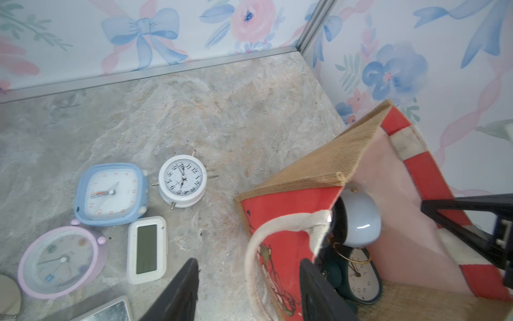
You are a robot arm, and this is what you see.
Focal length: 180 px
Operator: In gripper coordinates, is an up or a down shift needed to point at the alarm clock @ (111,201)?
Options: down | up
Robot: down
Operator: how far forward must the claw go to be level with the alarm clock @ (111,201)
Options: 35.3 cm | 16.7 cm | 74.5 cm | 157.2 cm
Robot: 16.7 cm
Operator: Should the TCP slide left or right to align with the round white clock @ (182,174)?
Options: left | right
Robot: left
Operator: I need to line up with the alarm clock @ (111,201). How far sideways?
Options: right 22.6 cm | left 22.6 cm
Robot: left 22.6 cm
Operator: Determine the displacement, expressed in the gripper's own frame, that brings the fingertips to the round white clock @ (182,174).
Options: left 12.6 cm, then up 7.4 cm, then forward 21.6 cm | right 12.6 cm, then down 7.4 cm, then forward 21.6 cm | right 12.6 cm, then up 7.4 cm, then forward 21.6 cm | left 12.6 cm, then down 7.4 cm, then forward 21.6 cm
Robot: left 12.6 cm, then down 7.4 cm, then forward 21.6 cm
